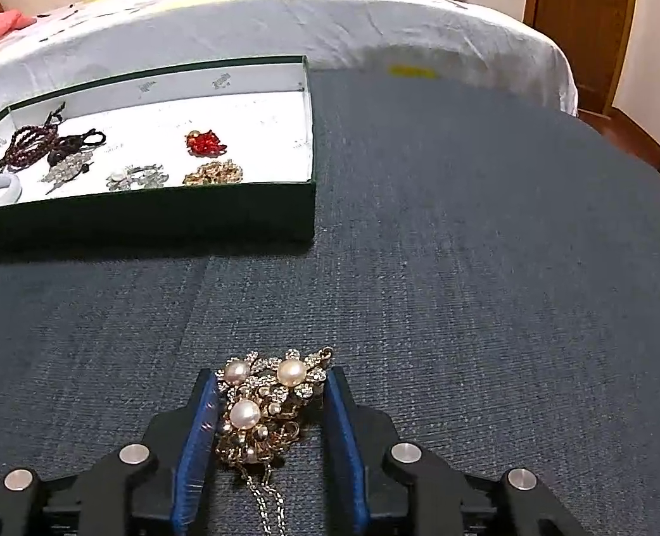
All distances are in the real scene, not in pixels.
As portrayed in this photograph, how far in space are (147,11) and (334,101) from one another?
367mm

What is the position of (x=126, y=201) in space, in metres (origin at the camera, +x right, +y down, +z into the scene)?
(-0.095, -0.033, 0.166)

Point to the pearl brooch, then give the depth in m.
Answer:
(269, 407), 0.116 m

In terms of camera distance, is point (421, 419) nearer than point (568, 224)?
Yes

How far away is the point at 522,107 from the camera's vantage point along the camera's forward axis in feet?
1.26

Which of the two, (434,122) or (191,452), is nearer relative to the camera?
(191,452)

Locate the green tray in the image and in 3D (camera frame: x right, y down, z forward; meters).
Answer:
(120,220), at (-0.103, -0.025, 0.174)

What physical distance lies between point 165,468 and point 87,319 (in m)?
0.12

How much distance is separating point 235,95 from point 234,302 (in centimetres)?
24.1

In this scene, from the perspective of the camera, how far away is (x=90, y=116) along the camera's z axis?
31.6cm

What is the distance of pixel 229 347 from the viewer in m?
0.15

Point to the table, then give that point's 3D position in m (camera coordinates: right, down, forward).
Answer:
[494,286], at (0.083, 0.009, 0.183)

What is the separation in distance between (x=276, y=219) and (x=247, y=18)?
1.320 feet

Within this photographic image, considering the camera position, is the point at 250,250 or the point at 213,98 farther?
the point at 213,98

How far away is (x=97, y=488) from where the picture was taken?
5.5cm

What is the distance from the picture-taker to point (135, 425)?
0.12 metres

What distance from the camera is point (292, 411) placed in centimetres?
11.8

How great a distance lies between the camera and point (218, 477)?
4.51 inches

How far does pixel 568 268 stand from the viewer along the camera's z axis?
19.7cm

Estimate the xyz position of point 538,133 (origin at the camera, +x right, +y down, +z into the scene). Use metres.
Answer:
(0.210, -0.132, 0.332)
